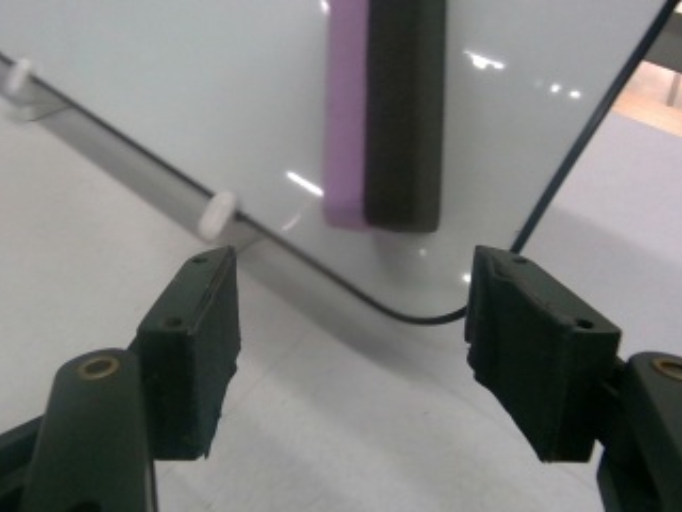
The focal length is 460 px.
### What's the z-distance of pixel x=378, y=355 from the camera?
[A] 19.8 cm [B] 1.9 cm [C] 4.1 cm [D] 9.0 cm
A

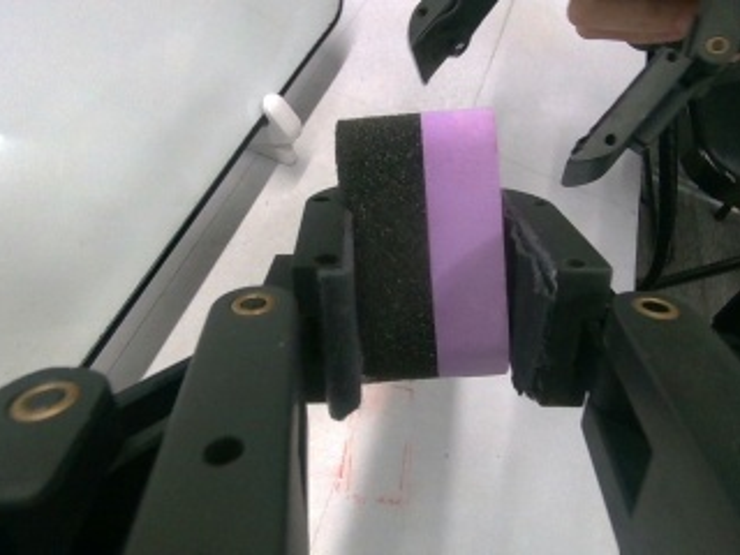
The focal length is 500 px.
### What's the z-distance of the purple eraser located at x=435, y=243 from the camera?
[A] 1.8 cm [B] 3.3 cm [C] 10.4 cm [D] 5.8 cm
C

